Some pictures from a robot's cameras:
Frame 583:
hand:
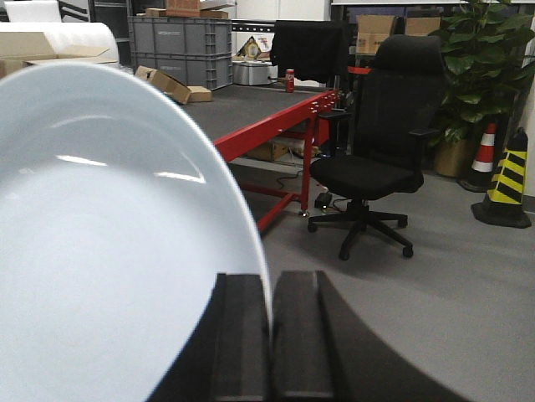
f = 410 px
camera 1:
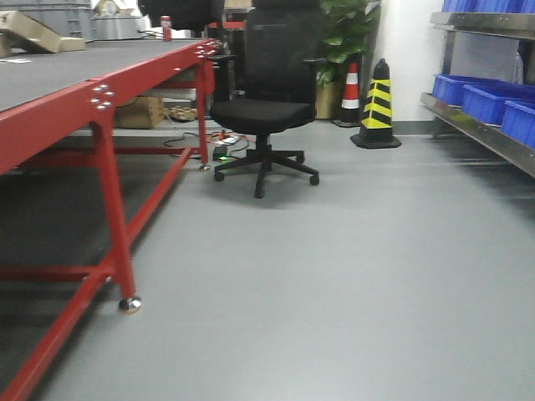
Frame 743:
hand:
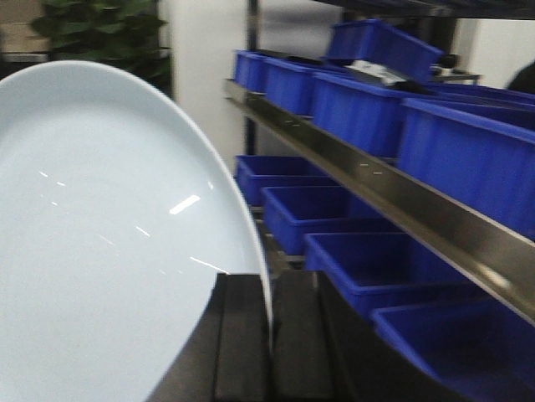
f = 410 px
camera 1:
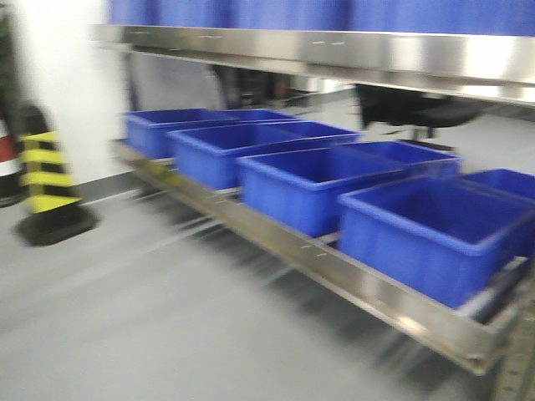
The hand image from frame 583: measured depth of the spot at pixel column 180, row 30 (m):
2.5
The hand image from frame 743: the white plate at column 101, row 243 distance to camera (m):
0.2
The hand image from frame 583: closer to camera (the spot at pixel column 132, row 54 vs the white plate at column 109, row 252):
white plate at column 109, row 252
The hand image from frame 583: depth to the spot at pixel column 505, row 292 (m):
1.9
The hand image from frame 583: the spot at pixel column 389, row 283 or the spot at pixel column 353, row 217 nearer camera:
spot at pixel column 389, row 283
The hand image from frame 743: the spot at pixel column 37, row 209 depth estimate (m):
0.2
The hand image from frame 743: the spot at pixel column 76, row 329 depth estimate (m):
0.2
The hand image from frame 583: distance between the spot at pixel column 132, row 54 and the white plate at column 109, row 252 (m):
2.6
